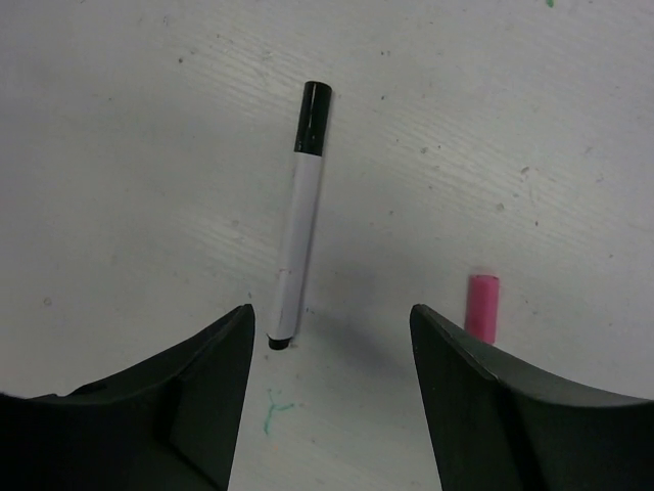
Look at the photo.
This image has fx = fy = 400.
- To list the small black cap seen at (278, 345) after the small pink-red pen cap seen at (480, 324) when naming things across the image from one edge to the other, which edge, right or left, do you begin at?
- Right.
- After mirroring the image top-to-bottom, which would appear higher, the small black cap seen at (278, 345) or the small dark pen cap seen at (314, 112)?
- The small black cap.
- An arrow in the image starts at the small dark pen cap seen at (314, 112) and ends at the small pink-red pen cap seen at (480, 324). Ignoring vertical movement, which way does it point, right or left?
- Right.
